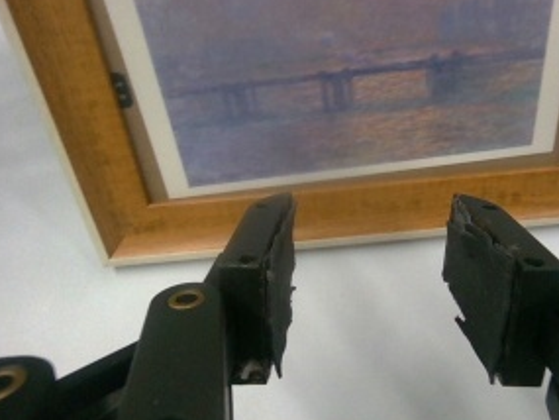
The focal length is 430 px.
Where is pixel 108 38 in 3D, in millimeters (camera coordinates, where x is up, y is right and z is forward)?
(65, -64, 170)

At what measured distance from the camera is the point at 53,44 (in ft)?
0.554

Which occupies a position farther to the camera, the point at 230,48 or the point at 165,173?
the point at 165,173

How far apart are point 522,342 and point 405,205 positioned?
13.2 centimetres

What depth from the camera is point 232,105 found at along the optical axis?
18.1cm

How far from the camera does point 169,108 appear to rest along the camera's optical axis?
0.184 metres

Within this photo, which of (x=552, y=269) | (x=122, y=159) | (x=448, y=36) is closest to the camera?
(x=552, y=269)

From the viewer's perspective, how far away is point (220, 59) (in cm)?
17.1

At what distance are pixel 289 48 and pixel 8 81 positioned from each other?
0.839ft

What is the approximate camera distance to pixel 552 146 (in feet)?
0.594

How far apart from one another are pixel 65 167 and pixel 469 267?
16.6cm

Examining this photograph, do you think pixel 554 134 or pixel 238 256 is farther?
pixel 554 134

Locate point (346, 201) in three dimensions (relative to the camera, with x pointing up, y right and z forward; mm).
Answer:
(4, 32, 202)

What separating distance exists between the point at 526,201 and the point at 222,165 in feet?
0.480

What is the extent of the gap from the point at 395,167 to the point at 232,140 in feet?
0.245

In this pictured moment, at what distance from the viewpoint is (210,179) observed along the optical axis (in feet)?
0.661

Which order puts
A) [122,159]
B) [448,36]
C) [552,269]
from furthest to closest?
[122,159] > [448,36] > [552,269]

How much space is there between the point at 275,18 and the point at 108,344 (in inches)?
6.06

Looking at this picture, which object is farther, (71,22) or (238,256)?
(71,22)

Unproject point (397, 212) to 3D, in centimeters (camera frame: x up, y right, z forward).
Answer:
(-0.1, 5.8, 20.3)

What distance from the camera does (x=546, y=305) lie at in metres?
0.070

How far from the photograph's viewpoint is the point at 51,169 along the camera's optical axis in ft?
0.875

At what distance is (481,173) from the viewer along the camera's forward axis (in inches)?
7.53
